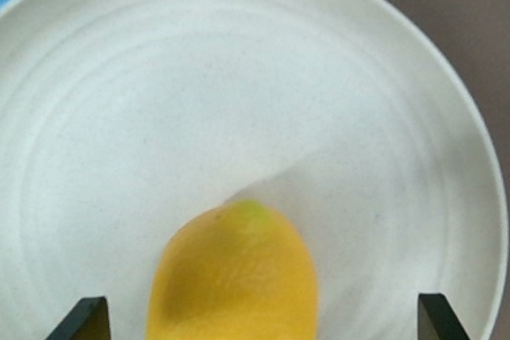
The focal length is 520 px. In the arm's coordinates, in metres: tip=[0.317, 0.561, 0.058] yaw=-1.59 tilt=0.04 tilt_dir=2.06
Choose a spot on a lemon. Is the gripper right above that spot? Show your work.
Lemon: pixel (232, 321)
Where the gripper would land: (264, 304)
Offset right in the picture ~ -0.009 m
Offset up in the picture ~ -0.003 m
Picture right, in the arm's axes = (cos(yaw), sin(yaw)) = (cos(-1.59), sin(-1.59)) = (-0.019, -1.000)
Picture up, in the arm's axes = (-sin(yaw), cos(yaw)) = (1.000, -0.019)
Move = offset right * picture right + offset up * picture up = -0.009 * (-0.019, -1.000) + (-0.003) * (1.000, -0.019) = (-0.003, 0.009) m
Target = tip + move = (0.317, 0.561) + (-0.003, 0.009) = (0.314, 0.570) m
Length of the move = sqrt((-0.003)**2 + 0.009**2) = 0.009 m
Lined up (within 0.02 m)? 0.009 < 0.02, so yes
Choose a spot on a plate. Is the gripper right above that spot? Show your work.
Plate: pixel (134, 126)
Where the gripper would land: (264, 304)
Offset right in the picture ~ -0.051 m
Offset up in the picture ~ 0.051 m
Picture right, in the arm's axes = (cos(yaw), sin(yaw)) = (cos(-1.59), sin(-1.59)) = (-0.019, -1.000)
Picture up, in the arm's axes = (-sin(yaw), cos(yaw)) = (1.000, -0.019)
Move = offset right * picture right + offset up * picture up = -0.051 * (-0.019, -1.000) + 0.051 * (1.000, -0.019) = (0.052, 0.050) m
Target = tip + move = (0.317, 0.561) + (0.052, 0.050) = (0.369, 0.611) m
Length of the move = sqrt(0.052**2 + 0.050**2) = 0.072 m
Lined up (within 0.02 m)? 0.072 >= 0.02, so no
